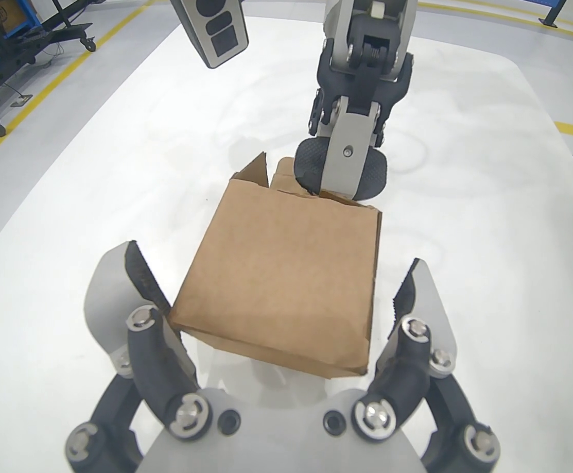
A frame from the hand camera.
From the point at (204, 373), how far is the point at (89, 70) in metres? roughly 2.301 meters
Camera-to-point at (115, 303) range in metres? roughly 0.084 meters
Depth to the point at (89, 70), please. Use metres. roughly 1.614 meters
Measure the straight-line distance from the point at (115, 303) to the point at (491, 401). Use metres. roughly 0.223 meters
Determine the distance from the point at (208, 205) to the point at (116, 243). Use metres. roughly 0.083 meters
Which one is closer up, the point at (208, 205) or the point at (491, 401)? the point at (491, 401)
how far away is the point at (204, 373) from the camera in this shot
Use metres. roughly 0.154 meters
